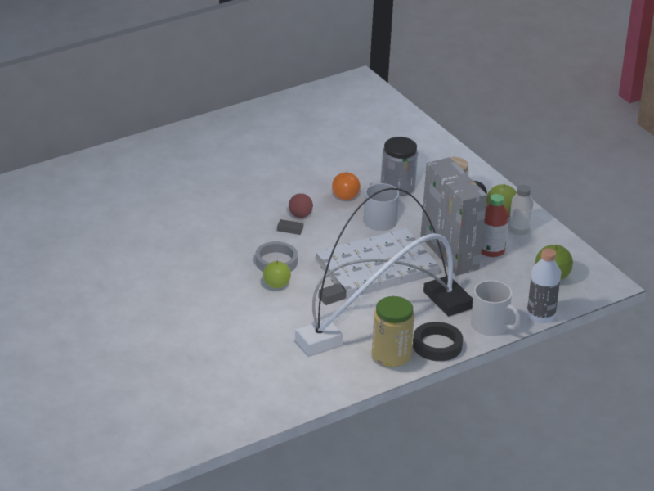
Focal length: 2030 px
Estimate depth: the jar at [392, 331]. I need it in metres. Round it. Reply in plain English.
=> 4.2 m.
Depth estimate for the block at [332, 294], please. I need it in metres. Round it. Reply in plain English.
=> About 4.4 m from the camera.
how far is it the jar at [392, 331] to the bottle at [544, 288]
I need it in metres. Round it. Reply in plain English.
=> Around 0.4 m, point to point.
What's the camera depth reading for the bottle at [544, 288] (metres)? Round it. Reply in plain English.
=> 4.4 m.
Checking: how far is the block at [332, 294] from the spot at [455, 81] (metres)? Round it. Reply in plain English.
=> Close to 2.3 m.
